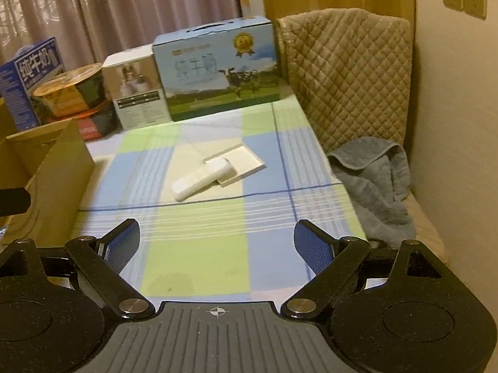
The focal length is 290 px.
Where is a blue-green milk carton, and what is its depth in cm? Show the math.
Position in the image: (220, 71)
Opposite edges: (160, 80), (277, 54)
Span in pixels = √((277 - 160)² + (80 - 54)²) = 120 px
Physical span ≈ 27.9 cm
Distance from the camera = focal length × physical span / span in pixels = 290 × 27.9 / 120 = 67.4 cm
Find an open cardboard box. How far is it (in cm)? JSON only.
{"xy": [57, 165], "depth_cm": 45.8}
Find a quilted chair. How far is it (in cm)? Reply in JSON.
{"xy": [348, 73], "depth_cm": 72.7}
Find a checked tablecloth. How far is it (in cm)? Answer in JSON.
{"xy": [203, 246], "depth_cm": 39.7}
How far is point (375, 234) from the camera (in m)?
0.61
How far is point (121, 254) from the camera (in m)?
0.11
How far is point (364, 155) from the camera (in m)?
0.77
